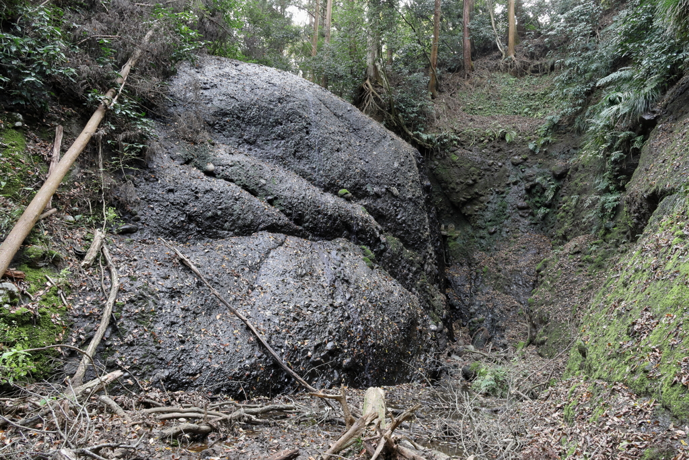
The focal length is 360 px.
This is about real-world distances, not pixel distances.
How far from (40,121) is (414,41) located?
1467cm

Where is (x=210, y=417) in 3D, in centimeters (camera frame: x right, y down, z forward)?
(-158, 222, 422)

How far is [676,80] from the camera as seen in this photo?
24.8ft

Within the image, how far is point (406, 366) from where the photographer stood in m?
7.77

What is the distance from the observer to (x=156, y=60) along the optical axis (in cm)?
859

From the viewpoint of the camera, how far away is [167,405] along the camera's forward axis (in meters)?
4.46

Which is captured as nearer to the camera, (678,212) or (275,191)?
(678,212)

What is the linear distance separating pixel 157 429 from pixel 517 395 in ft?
19.7

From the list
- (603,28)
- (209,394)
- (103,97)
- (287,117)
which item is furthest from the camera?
(603,28)

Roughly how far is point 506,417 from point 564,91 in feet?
38.0

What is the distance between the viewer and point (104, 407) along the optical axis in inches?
153

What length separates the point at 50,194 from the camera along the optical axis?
542 cm

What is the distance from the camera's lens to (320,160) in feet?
32.1

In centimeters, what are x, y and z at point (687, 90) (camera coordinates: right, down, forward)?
(679, -275, 705)

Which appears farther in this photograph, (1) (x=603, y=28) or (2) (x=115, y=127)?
(1) (x=603, y=28)

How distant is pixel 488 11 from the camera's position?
1984cm

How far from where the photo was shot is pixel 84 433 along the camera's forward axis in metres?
3.32

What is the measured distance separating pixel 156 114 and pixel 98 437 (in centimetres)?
695

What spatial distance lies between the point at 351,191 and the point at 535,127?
8722 millimetres

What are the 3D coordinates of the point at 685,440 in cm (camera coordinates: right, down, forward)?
(304, 188, 318)

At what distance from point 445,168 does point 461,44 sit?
28.5 ft

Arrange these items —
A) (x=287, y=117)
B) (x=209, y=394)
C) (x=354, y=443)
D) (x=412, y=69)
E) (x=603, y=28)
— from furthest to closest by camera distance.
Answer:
(x=412, y=69), (x=603, y=28), (x=287, y=117), (x=209, y=394), (x=354, y=443)

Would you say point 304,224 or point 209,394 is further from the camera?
point 304,224
